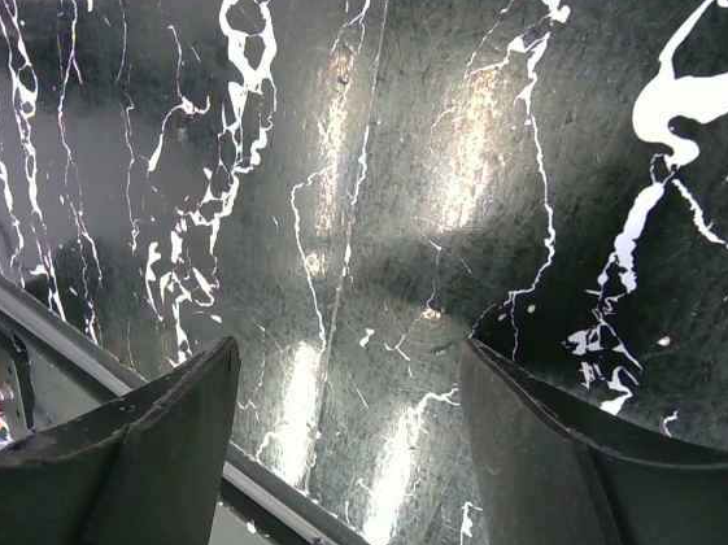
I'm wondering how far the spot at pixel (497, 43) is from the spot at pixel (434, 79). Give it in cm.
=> 1.8 cm.
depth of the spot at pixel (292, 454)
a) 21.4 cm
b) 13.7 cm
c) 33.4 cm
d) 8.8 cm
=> a)
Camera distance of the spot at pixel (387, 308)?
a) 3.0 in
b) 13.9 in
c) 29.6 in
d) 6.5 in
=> d)
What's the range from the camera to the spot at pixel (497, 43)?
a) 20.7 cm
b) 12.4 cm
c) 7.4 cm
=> b)
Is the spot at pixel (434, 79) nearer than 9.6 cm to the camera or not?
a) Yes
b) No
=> b)
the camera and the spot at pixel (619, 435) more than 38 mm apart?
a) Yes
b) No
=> a)
